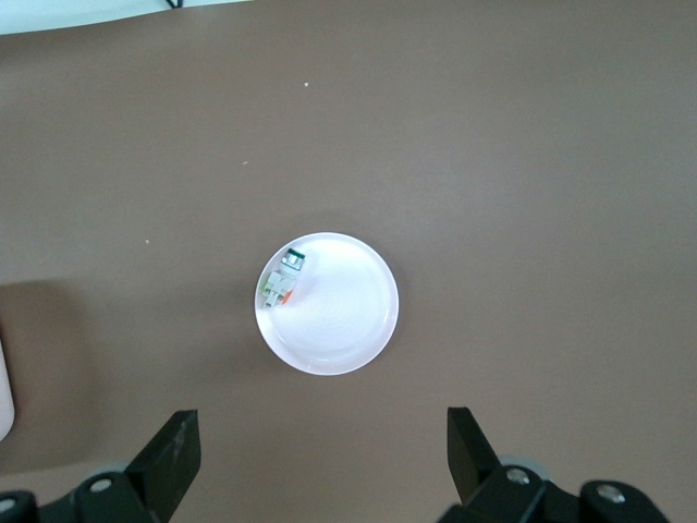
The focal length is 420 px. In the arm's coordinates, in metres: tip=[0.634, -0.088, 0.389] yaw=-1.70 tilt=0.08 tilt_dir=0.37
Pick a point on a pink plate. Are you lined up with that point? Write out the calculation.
Pink plate: at (332, 306)
Where the gripper would land: (351, 295)
Gap right in the picture ~ -0.025 m
Gap up in the picture ~ -0.015 m
Picture right, in the arm's axes = (cos(yaw), sin(yaw)) = (cos(-1.70), sin(-1.70)) = (-0.129, -0.992)
Picture up, in the arm's axes = (-sin(yaw), cos(yaw)) = (0.992, -0.129)
Move = gap right * picture right + gap up * picture up = -0.025 * (-0.129, -0.992) + (-0.015) * (0.992, -0.129) = (-0.012, 0.027) m
New position = tip + move = (0.634, -0.088) + (-0.012, 0.027) = (0.622, -0.061) m
Distance to move = sqrt((-0.012)**2 + 0.027**2) = 0.030 m
Lined up (within 0.02 m)? 0.030 >= 0.02, so no
